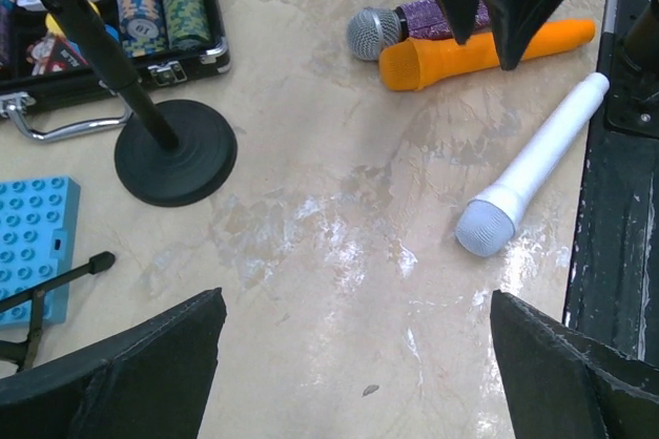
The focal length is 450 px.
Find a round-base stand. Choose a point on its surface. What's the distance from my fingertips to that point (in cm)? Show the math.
Where the fingertips would meet: at (356, 301), depth ≈ 14.8 cm
Round-base stand: at (171, 176), depth ≈ 40.3 cm
Ahead = object depth - fingertip depth = 40.3 - 14.8 = 25.5 cm
Right of the fingertips ≈ -18.0 cm
Down from the fingertips ≈ -7.0 cm
Total distance = sqrt(ahead^2 + right^2 + down^2) = sqrt(25.5^2 + (-18.0)^2 + (-7.0)^2) = 32.0 cm
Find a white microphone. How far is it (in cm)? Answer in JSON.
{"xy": [490, 221], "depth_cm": 37.2}
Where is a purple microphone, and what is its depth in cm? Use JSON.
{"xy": [382, 26], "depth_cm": 43.5}
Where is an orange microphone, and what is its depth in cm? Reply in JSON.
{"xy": [418, 61], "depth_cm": 42.3}
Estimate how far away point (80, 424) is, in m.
0.075
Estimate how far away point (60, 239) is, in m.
0.379
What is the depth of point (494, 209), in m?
0.369
